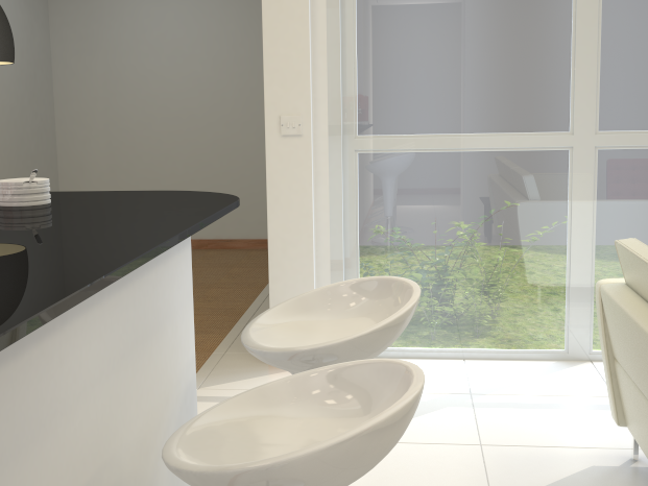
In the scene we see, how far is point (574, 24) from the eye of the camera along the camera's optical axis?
4972 millimetres

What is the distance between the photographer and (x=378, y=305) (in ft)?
7.84

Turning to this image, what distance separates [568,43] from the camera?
4.99 metres

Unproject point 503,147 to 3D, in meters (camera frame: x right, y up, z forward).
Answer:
(0.98, 0.52, 5.10)

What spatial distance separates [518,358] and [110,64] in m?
5.77

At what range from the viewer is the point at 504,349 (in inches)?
207

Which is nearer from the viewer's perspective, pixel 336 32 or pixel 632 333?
pixel 632 333

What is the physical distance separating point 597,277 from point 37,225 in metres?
3.84

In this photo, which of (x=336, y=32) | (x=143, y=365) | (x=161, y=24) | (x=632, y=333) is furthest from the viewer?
(x=161, y=24)

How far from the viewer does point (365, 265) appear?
5.28m

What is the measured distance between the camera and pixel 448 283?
525 cm

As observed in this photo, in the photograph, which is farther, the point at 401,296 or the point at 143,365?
the point at 401,296

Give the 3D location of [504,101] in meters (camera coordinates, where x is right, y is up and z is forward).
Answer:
(0.98, 0.77, 5.07)

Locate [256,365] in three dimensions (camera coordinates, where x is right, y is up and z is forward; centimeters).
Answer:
(-38, -69, 521)

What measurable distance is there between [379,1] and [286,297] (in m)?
1.71

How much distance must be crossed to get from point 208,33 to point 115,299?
25.5ft

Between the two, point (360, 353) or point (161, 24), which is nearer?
point (360, 353)

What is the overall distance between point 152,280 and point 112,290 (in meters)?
0.28

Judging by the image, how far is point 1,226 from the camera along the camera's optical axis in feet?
6.47

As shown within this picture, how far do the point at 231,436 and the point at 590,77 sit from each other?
394 cm

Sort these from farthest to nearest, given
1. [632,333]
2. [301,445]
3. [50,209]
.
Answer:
[632,333]
[50,209]
[301,445]

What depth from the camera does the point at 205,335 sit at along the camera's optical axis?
594 cm

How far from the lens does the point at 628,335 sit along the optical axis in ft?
10.6
